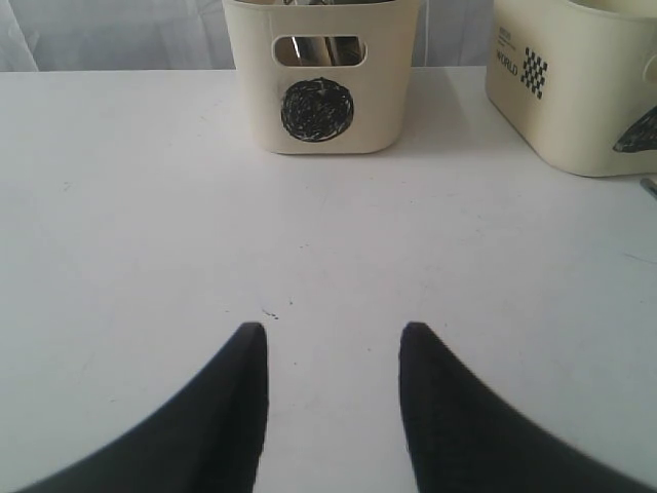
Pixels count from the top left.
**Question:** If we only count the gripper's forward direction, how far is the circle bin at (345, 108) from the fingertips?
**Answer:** 36.5 centimetres

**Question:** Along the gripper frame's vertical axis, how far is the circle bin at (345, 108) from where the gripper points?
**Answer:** 0.9 centimetres up

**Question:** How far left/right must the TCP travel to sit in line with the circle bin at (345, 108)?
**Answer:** 1.5 centimetres to the right

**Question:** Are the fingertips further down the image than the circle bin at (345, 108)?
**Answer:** yes

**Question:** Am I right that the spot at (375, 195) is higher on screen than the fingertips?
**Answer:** yes

